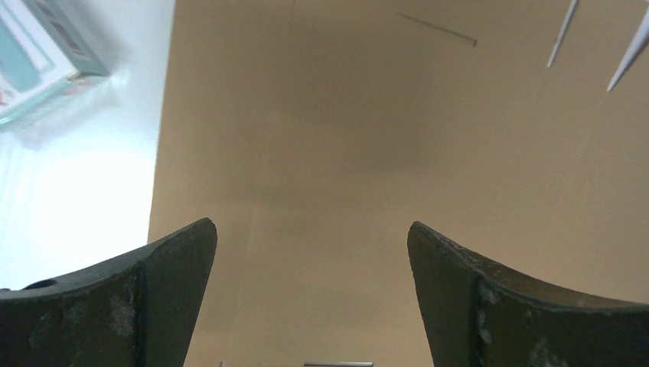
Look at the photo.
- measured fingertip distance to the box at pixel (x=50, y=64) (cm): 13
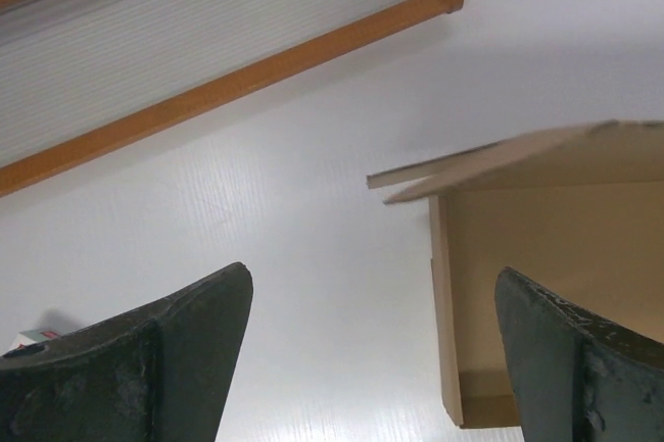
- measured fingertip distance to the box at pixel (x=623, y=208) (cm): 32
